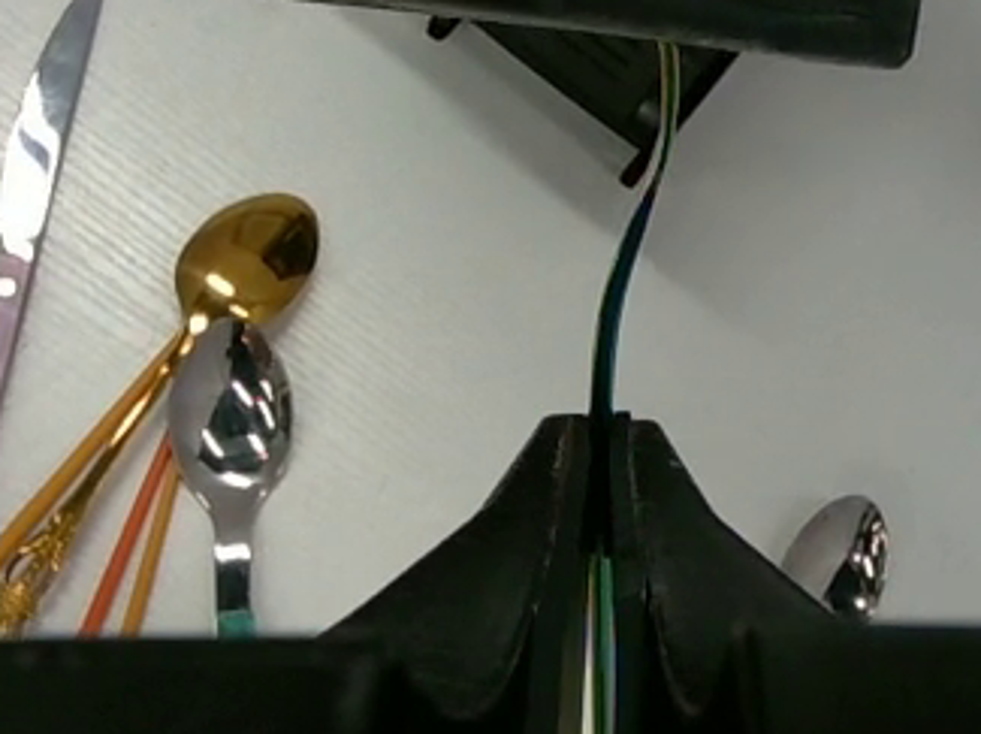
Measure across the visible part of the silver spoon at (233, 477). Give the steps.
Real span ≈ 3.1 cm
Opposite edges: (182, 477), (279, 477)
Apparent span = 279 − 182 = 97 px
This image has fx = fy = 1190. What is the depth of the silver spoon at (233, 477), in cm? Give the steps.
Depth = focal length × real span ÷ apparent span = 1190 × 3.1 ÷ 97 = 38.0 cm
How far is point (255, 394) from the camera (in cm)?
40.0
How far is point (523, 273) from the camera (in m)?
0.47
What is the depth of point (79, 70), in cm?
44.5
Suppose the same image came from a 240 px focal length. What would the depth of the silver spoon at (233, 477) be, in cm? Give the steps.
Depth = focal length × real span ÷ apparent span = 240 × 3.1 ÷ 97 = 7.7 cm
